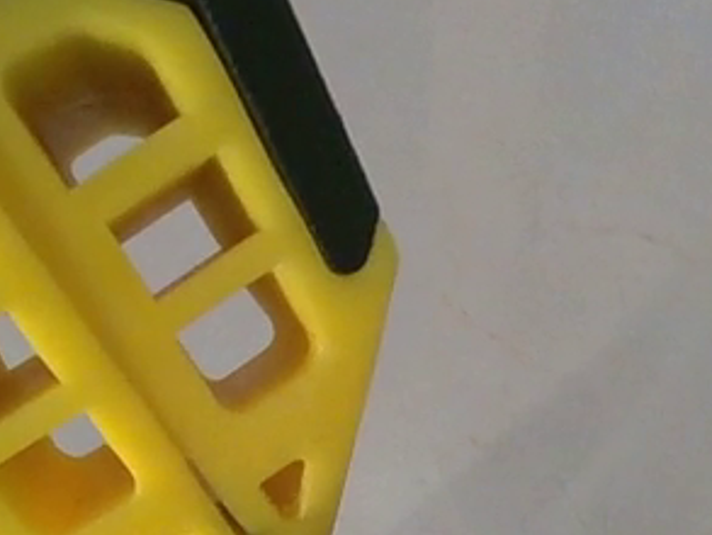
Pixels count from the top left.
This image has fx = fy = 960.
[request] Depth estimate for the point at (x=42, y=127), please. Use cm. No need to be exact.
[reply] Roughly 7 centimeters
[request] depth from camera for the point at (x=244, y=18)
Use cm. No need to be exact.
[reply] Roughly 7 centimeters
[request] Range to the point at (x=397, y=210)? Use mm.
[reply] Roughly 378 millimeters
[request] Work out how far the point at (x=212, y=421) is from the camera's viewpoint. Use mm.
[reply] Roughly 81 millimeters
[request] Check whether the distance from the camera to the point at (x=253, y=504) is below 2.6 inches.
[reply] No
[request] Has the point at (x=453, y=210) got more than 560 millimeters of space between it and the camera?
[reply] No
